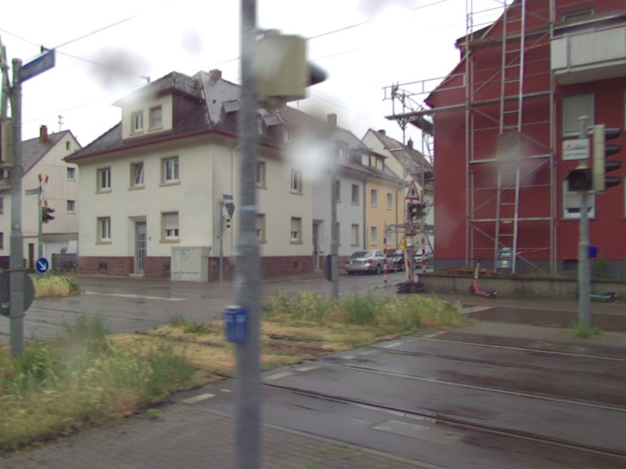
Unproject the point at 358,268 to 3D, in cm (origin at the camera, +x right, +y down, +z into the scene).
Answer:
(250, 187, 3351)

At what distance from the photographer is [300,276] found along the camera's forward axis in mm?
33114

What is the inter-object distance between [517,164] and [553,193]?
1.50m

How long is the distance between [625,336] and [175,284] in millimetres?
19984

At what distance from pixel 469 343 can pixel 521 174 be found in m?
13.0

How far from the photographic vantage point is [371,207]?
43469 mm

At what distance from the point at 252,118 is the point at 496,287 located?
1734 centimetres

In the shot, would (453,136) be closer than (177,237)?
Yes

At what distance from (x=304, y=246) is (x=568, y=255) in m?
16.5

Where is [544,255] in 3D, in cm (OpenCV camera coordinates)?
(769, 69, 2083)

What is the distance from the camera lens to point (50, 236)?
44515mm

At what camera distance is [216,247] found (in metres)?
26.5

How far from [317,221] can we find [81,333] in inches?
1034

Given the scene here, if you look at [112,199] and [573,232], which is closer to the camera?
[573,232]

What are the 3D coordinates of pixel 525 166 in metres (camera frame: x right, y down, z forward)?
(7.19, -2.28, 21.14)

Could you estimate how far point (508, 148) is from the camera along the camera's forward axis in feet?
64.6

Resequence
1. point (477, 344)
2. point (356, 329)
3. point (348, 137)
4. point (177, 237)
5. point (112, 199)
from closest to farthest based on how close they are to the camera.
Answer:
point (477, 344)
point (356, 329)
point (177, 237)
point (112, 199)
point (348, 137)

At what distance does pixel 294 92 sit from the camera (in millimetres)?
3459

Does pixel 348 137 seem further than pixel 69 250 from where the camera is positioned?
Yes

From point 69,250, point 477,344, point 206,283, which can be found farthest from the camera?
point 69,250

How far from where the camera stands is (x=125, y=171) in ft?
97.7

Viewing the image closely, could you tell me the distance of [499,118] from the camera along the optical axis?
70.7 ft

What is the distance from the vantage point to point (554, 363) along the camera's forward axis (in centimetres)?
2043
